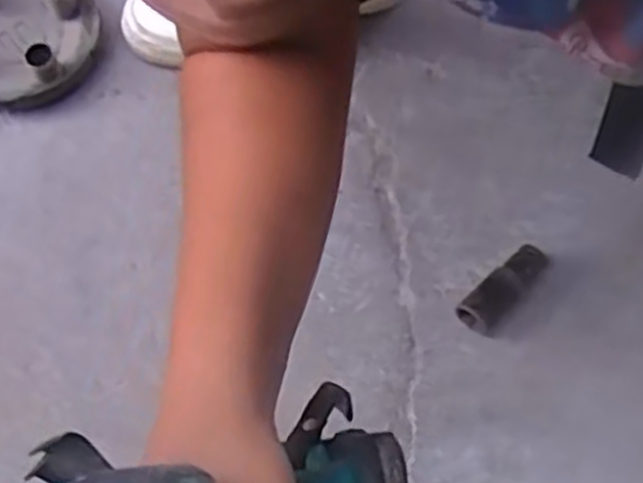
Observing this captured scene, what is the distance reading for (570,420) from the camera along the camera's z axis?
2.006 ft

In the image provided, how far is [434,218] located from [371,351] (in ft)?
0.41

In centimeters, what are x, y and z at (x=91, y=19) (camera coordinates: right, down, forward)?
(-20.0, -19.0, 70.0)

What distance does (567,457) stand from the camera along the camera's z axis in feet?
1.97

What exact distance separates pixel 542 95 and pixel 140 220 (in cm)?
35.1

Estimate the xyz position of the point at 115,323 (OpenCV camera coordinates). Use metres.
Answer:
(-0.163, 0.065, 0.620)

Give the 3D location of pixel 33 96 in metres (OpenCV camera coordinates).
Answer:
(-0.240, -0.119, 0.663)

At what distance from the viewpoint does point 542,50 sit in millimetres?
723

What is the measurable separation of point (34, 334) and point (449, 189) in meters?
0.36

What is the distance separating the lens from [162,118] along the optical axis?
0.69m

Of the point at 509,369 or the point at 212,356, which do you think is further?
the point at 509,369

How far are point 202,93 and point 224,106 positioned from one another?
14mm

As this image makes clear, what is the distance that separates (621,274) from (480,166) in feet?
0.46

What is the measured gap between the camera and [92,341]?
2.012 ft

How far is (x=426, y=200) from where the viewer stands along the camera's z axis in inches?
26.78

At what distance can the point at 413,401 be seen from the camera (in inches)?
24.11

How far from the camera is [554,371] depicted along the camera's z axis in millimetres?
626

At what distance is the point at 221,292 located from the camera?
320 millimetres

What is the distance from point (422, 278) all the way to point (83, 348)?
0.27 metres

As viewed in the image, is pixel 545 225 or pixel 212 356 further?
pixel 545 225
